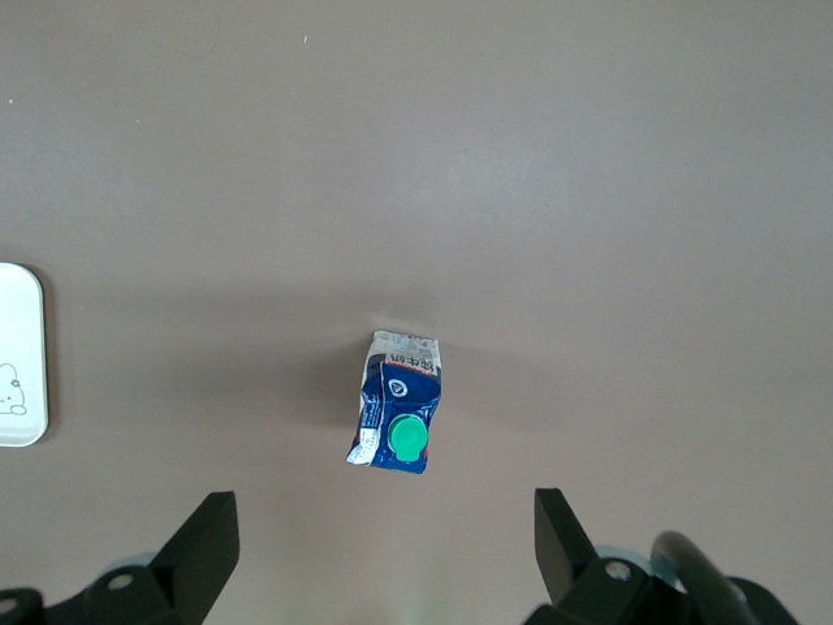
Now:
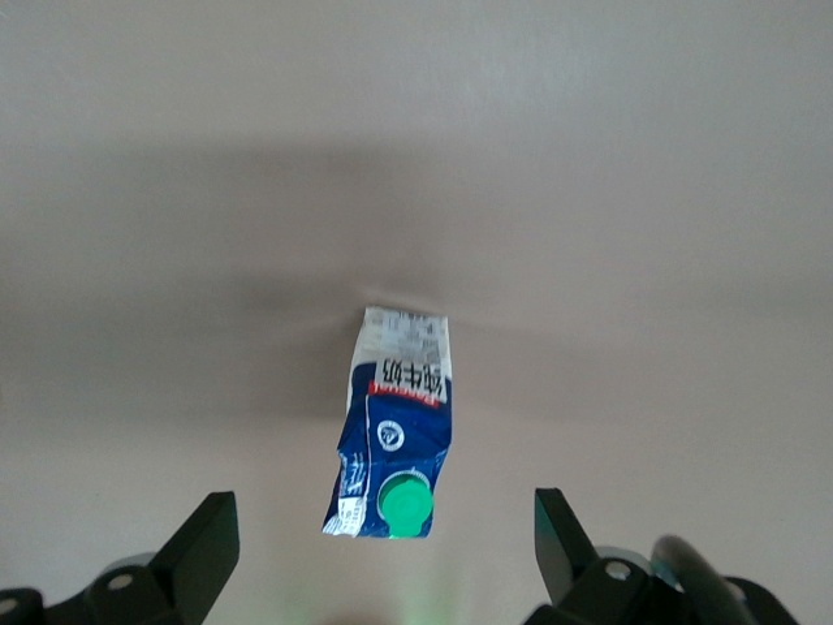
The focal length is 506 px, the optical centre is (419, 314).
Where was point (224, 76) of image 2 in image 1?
[283, 161]
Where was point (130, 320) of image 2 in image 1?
[189, 340]
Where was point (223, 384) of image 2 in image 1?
[256, 395]
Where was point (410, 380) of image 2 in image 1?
[411, 362]
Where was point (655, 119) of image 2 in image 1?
[583, 194]
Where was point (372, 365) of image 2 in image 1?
[383, 354]
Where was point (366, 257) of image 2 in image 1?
[376, 291]
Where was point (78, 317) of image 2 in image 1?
[148, 336]
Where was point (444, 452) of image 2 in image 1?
[436, 399]
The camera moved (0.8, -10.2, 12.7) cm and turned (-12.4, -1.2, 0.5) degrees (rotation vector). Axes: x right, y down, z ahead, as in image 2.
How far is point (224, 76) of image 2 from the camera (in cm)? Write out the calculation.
In image 1: (283, 161)
Lens distortion: small
Corrected for the turn = (283, 161) rotated by (12.4, 1.2, -0.5) degrees = (280, 34)
Shift in x = 280 - 224 = 56 px
Pixels from centre = 280 - 419 = -139 px
Depth = (focal length * move right - pixels from centre * move ahead) / shift = (506 * 0.8 - (-139) * 12.7) / 56 = (404.8 - (-1765.3)) / 56 = 2170.1 / 56 = 38.8 cm
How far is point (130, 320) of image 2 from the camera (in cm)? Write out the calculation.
In image 1: (189, 340)
Lens distortion: small
Corrected for the turn = (189, 340) rotated by (12.4, 1.2, -0.5) degrees = (199, 232)
Shift in y = 232 - 320 = -88 px
Pixels from centre = 232 - 314 = -82 px
Depth = (focal length * move down - pixels from centre * move ahead) / shift = (506 * (-10.2) - (-82) * 12.7) / (-88) = (-5161.2 - (-1041.4)) / (-88) = -4119.8 / (-88) = 46.8 cm
